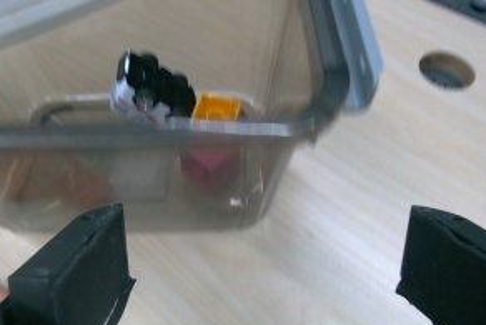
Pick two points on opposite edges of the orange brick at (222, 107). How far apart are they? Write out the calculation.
True size ≈ 3.4 cm
Endpoints: (195, 106), (240, 109)
Size in pixels = √((240 − 195)² + (109 − 106)²) = 45 px
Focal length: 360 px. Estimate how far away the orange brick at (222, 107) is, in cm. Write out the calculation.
Depth = focal length × true size ÷ size in pixels = 360 × 3.4 ÷ 45 = 27.2 cm
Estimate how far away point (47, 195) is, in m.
0.195
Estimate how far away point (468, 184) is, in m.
0.272
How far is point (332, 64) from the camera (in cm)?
14.9
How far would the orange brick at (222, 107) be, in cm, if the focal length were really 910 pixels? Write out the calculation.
Depth = focal length × true size ÷ size in pixels = 910 × 3.4 ÷ 45 = 68.8 cm
